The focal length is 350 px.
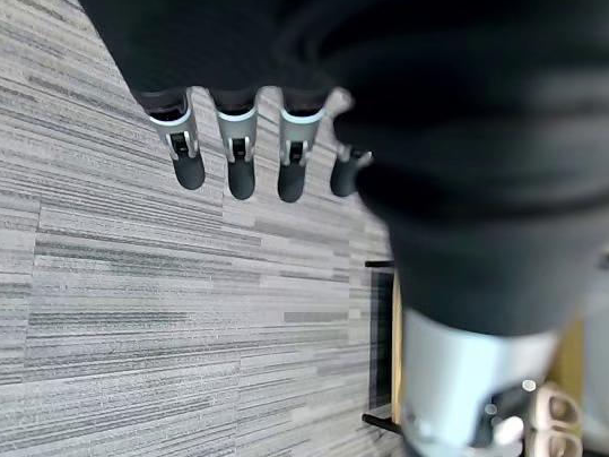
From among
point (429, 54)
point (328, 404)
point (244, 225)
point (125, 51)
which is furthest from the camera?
point (328, 404)

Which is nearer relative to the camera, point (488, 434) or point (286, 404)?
point (488, 434)

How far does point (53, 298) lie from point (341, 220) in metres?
0.81

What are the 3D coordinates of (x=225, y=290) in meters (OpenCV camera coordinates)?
(-0.183, 0.144, 0.803)

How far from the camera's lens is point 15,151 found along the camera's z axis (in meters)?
0.53

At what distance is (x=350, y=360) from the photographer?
1137 millimetres

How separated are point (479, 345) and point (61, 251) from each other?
0.66 m

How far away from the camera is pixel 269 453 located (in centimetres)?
85.8

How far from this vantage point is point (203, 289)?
762mm

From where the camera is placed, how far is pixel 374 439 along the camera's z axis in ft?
3.96

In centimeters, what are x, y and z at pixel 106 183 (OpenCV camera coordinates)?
(-35.4, -7.9, 62.9)

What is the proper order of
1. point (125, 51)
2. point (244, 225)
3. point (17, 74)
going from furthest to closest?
point (244, 225)
point (17, 74)
point (125, 51)

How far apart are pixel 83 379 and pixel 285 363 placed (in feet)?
1.61

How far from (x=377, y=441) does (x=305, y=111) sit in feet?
4.55

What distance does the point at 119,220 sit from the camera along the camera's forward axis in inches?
25.16

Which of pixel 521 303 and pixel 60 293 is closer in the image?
pixel 521 303

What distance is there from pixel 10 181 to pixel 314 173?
728mm

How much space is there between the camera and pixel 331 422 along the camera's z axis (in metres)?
1.04

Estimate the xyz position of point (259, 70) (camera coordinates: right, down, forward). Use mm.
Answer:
(-10, -33, 76)

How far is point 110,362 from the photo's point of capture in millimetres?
607

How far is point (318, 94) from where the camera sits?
0.10 metres

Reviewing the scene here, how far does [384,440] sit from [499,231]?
57.14 inches

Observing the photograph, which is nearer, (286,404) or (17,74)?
(17,74)
